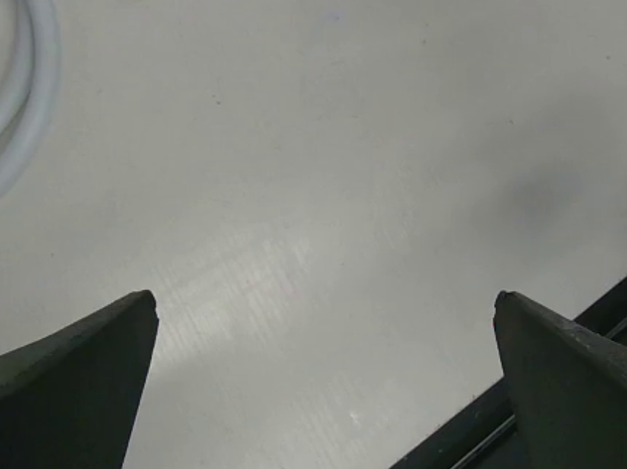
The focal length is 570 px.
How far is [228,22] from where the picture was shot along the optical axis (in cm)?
39.5

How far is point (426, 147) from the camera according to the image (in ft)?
1.45

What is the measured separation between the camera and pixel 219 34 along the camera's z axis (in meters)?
0.39

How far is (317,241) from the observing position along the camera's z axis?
39.1 centimetres

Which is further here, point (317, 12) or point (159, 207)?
point (317, 12)

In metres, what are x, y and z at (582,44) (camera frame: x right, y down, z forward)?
(0.255, -0.180, 0.533)

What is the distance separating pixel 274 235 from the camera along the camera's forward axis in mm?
380

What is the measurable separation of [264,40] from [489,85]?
197 mm

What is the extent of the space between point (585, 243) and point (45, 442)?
0.49 meters

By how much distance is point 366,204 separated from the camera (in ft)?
1.35

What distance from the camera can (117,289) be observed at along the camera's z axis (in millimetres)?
338

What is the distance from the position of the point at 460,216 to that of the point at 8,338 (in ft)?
1.04

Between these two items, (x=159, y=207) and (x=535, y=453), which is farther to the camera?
(x=159, y=207)

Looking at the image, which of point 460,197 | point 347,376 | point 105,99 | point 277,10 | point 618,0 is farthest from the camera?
point 618,0

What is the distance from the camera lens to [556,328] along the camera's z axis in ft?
0.37

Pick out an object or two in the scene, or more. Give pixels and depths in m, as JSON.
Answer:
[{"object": "faintly sheened off-white table", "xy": [356, 187], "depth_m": 0.410}]

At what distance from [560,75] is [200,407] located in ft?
1.38

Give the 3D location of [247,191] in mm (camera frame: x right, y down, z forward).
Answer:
(-43, -28, 378)
